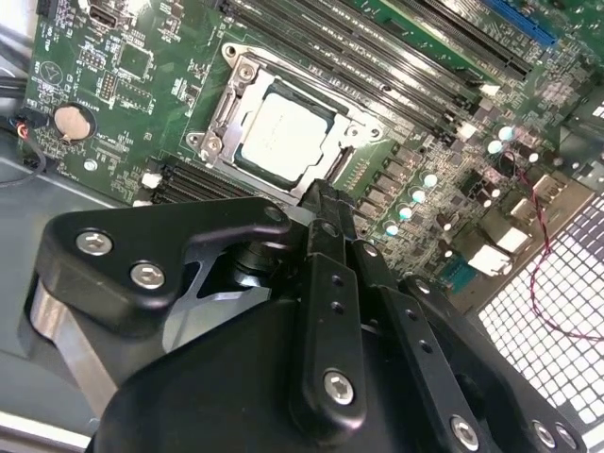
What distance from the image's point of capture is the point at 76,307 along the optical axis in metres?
0.066

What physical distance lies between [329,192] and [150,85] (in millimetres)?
130

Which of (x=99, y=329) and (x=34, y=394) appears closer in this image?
(x=99, y=329)

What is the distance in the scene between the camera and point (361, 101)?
0.705ft

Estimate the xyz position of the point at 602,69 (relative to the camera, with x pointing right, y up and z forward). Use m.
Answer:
(0.167, 0.086, 0.204)

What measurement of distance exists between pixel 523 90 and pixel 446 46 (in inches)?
2.75

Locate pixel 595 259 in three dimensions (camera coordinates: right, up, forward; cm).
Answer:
(15.2, -1.8, 19.1)

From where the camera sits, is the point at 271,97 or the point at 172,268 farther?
the point at 271,97

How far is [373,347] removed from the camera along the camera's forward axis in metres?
0.086

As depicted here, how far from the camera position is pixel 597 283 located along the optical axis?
0.185 meters

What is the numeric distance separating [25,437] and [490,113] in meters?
0.264

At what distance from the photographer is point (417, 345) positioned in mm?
81

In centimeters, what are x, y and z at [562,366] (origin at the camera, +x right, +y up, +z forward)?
(13.0, -7.0, 18.3)

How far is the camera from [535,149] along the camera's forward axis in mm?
228

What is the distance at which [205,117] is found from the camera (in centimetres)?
22.0

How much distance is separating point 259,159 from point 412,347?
0.166 metres

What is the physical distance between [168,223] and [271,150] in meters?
0.144

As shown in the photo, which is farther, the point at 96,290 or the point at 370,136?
the point at 370,136

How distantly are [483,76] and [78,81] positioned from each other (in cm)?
21.9

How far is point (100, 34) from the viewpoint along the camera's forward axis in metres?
0.199

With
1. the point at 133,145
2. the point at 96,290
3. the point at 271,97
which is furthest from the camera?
the point at 133,145

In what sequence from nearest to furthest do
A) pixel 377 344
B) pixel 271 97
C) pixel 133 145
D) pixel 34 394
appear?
pixel 377 344 → pixel 34 394 → pixel 271 97 → pixel 133 145

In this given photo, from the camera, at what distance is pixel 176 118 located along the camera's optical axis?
0.724ft
